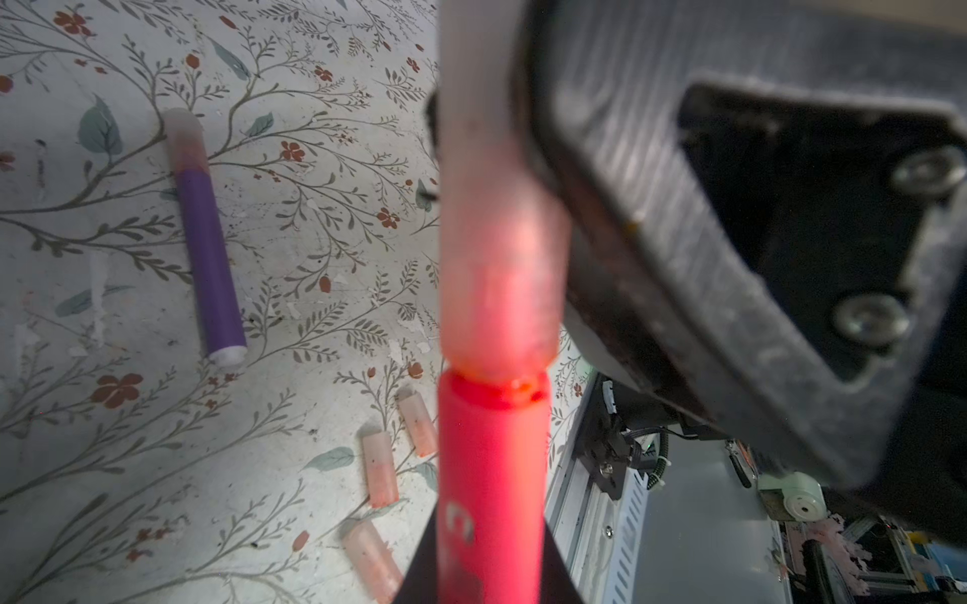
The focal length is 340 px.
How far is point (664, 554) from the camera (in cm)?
36.7
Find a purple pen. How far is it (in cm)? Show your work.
Pixel: (216, 298)
Opposite edges: (176, 108), (230, 366)
Apparent size = sqrt((230 - 176)^2 + (366 - 108)^2) = 264 px
Real size ≈ 14.0 cm
Depth = focal length * real size / apparent size = 340 * 14.0 / 264 = 18.0 cm
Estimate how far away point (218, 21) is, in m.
0.231
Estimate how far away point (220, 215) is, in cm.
19.1
